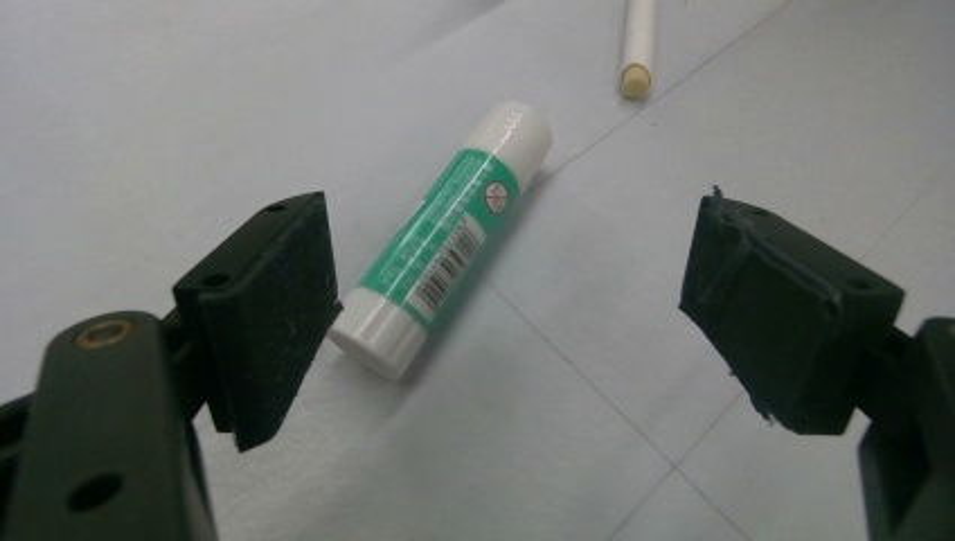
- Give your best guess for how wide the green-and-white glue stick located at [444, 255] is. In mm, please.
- Around 22 mm
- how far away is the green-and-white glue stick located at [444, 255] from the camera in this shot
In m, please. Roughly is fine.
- Around 0.14 m
